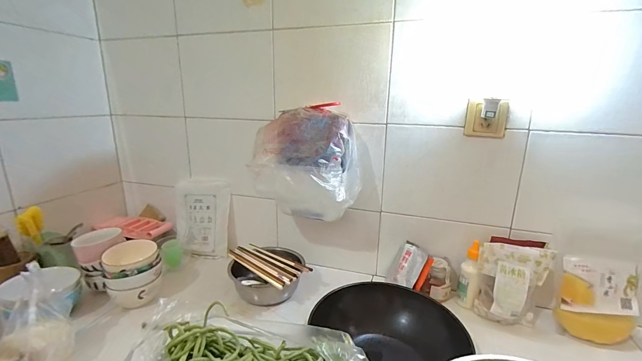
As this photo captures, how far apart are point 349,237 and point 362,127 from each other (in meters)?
0.328

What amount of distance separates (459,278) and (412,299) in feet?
0.604

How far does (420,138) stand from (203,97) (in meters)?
0.713

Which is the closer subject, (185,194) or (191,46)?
(191,46)

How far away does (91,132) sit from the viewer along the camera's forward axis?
1.029 metres

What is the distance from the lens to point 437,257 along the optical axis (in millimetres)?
857

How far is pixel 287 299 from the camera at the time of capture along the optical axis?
81.4cm

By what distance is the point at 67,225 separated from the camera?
1068 mm

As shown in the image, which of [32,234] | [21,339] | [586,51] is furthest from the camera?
[32,234]

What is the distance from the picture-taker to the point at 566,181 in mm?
694

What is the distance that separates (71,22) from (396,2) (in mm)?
1087

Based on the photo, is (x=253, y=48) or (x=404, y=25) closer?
(x=404, y=25)

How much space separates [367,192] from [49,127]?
96.4cm

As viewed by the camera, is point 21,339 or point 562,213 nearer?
point 21,339

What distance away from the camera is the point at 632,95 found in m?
0.659

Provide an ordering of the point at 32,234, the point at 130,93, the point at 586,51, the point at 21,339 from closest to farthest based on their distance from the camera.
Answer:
the point at 21,339 < the point at 586,51 < the point at 32,234 < the point at 130,93

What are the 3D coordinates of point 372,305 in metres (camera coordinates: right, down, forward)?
(0.119, 0.292, 0.717)

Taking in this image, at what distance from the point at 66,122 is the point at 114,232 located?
1.323ft

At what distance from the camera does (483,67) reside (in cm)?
73.0

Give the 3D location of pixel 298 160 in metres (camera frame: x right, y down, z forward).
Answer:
(-0.052, -0.046, 0.717)

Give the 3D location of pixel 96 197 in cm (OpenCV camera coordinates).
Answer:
(-81.5, 6.3, 111.8)

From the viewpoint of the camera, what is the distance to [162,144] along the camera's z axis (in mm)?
1071

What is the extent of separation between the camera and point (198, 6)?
930mm
